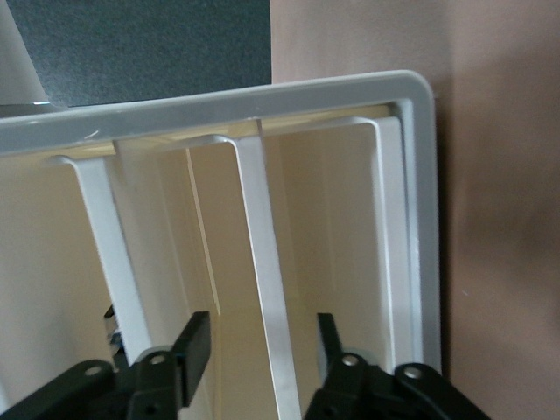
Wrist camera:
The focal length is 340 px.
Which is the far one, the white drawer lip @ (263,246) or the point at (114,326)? The point at (114,326).
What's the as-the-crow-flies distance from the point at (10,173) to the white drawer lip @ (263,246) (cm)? 12.8 cm.
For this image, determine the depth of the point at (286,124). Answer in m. 0.159 m.
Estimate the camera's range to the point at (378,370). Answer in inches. 4.7 in.
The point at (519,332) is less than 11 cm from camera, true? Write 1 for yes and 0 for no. 0
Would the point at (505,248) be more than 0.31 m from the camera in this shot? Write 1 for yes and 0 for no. 0
